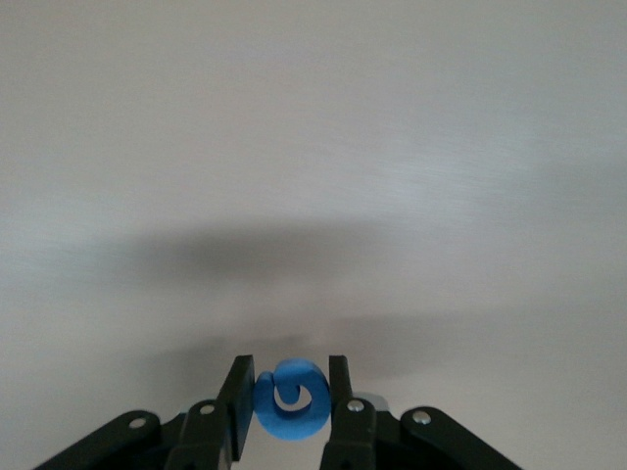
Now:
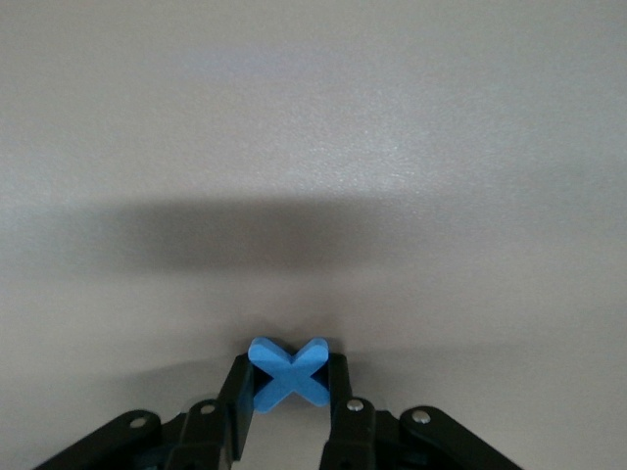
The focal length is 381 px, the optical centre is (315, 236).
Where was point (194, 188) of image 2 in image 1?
[593, 254]
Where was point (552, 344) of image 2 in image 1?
out of view
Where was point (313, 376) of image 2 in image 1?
moved
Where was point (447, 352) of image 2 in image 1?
out of view
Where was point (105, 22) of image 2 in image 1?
[526, 137]
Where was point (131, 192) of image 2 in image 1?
[545, 260]
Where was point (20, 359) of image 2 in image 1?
[457, 392]
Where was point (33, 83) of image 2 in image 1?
[473, 185]
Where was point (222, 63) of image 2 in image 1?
[614, 161]
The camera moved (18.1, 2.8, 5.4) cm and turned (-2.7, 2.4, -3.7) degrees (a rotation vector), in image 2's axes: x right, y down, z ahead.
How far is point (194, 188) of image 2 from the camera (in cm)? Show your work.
Match in image 1: (593, 254)
Lens distortion: small
Corrected for the turn = (593, 254) rotated by (2.7, -2.4, 3.7) degrees = (568, 253)
Parallax in x = 568 − 194 = 374 px
Pixels from centre = 568 − 315 = 253 px
Depth = (focal length × move right − pixels from centre × move ahead) ÷ parallax = (381 × 18.1 − 253 × 5.4) ÷ 374 = (6896.1 − 1366.2) ÷ 374 = 5529.9 ÷ 374 = 14.8 cm
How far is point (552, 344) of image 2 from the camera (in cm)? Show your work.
Match in image 1: out of view, so can't triangulate
Depth by eye ≈ 15.3 cm
